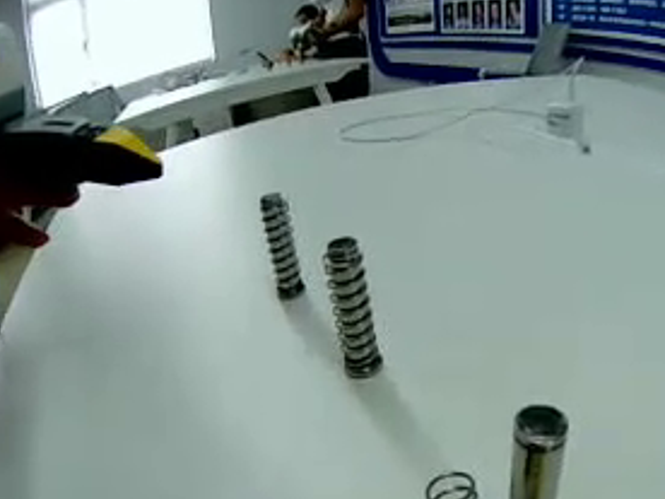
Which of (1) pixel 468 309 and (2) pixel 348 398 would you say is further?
(1) pixel 468 309

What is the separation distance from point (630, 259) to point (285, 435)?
217 millimetres

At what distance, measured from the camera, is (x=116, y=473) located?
0.184 meters

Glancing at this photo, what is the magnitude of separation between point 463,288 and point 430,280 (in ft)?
0.066

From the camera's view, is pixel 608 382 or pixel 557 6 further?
pixel 557 6

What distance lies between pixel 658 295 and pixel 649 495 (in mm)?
134

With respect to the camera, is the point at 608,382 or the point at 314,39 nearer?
the point at 608,382

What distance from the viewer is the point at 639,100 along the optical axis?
811 millimetres

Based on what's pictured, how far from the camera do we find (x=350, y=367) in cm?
21.0

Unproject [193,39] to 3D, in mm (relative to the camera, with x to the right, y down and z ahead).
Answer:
(-1353, -1941, 4300)

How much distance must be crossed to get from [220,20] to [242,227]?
457.1 centimetres

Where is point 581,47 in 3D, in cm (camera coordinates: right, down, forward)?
(126.8, -120.7, 245.5)

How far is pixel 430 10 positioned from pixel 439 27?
19.9 cm

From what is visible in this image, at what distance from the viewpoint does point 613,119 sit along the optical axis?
24.68 inches

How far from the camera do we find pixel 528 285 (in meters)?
0.250

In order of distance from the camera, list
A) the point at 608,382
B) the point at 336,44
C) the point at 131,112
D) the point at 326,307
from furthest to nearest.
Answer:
the point at 336,44
the point at 131,112
the point at 326,307
the point at 608,382

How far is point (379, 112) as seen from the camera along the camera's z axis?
79.6 cm

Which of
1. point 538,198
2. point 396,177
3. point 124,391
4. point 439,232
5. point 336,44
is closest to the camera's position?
point 124,391

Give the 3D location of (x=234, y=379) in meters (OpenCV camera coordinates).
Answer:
(-0.046, 0.056, 0.225)

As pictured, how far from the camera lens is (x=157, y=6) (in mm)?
4087

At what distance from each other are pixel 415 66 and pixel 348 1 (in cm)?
174.6

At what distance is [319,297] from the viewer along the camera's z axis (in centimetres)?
27.8

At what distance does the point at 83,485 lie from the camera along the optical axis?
181 mm
